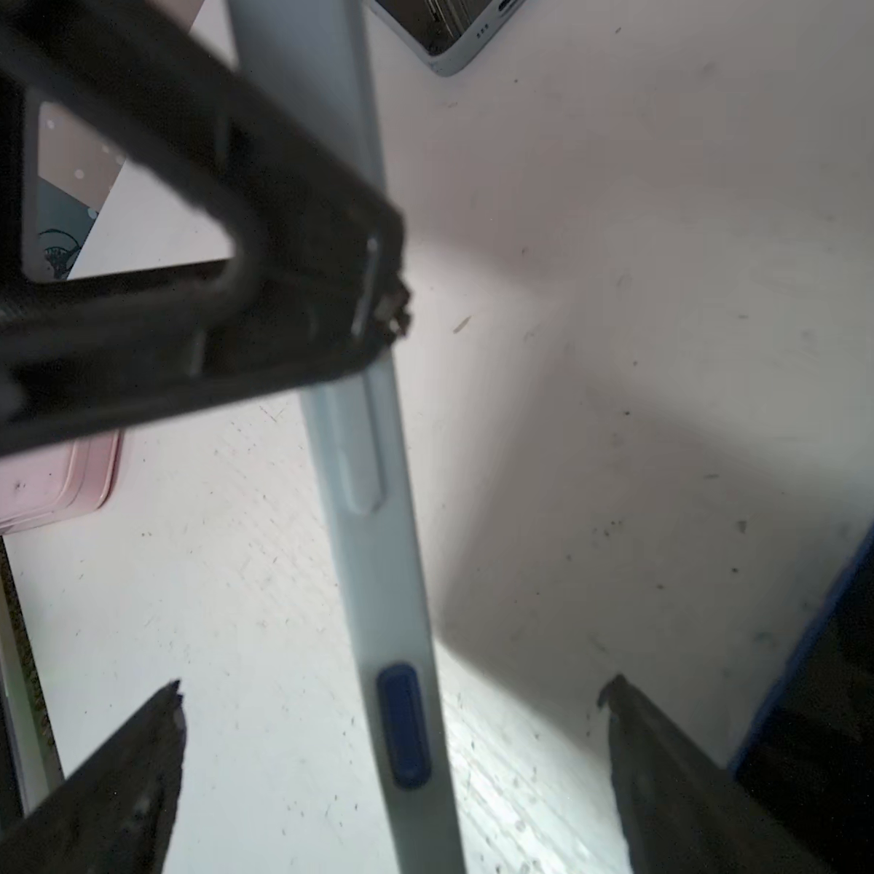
Counting only the direction the gripper points, the phone is ahead of the jaw tips by 20.9cm.
To point right at the phone, I need to shift 2.0cm right and 13.9cm up.
